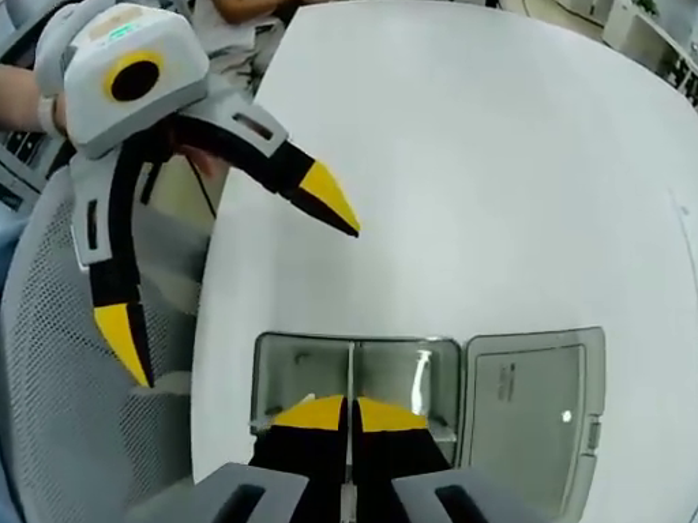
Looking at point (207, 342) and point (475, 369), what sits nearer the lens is point (475, 369).
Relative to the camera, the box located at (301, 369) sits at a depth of 0.191 m.
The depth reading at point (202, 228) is 0.244 m.
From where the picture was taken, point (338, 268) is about 0.214 m away.
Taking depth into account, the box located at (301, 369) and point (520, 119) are 0.325 m apart.
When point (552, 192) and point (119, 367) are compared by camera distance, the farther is point (552, 192).
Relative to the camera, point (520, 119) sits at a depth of 0.247 m.
